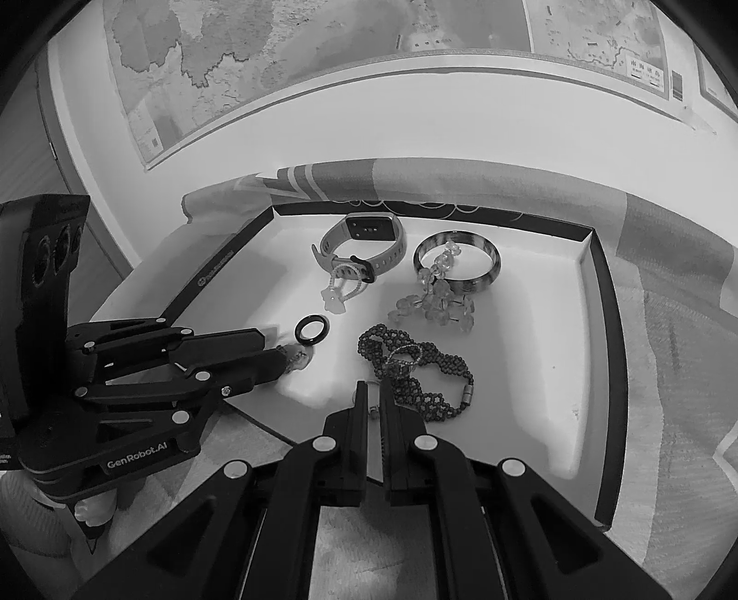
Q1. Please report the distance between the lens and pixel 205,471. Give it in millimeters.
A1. The camera's distance to pixel 205,471 comes out to 128 millimeters.

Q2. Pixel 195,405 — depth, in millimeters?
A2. The z-distance from the camera to pixel 195,405 is 96 millimeters.

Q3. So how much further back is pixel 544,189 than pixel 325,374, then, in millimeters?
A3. Relative to the camera, pixel 544,189 is deeper than pixel 325,374 by 38 millimeters.

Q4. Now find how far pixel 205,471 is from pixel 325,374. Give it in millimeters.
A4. The vector from pixel 325,374 to pixel 205,471 has a length of 97 millimeters.

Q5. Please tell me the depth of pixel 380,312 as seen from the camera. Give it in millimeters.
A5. The estimated depth of pixel 380,312 from the camera is 178 millimeters.

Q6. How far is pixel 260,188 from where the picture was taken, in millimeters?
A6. The camera's distance to pixel 260,188 comes out to 346 millimeters.

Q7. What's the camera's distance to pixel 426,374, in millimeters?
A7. The z-distance from the camera to pixel 426,374 is 143 millimeters.

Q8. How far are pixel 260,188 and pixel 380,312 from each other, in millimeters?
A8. Measured point to point, pixel 260,188 and pixel 380,312 are 294 millimeters apart.

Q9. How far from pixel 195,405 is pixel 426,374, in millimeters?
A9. Straight-line distance, pixel 426,374 to pixel 195,405: 112 millimeters.

